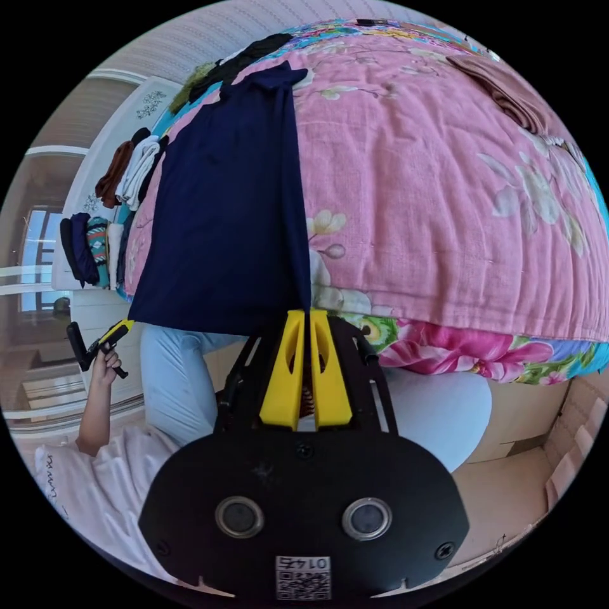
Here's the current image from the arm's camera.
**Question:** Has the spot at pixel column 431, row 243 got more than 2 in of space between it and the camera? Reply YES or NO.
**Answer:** YES

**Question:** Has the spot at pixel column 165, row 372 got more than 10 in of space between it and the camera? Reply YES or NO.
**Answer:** YES

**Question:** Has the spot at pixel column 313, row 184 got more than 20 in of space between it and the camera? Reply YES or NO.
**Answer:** NO

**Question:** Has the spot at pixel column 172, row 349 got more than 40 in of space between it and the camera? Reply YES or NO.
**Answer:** NO

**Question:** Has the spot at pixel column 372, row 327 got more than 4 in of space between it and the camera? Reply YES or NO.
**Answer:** YES

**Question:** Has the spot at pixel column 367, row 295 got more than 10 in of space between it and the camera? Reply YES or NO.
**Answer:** NO

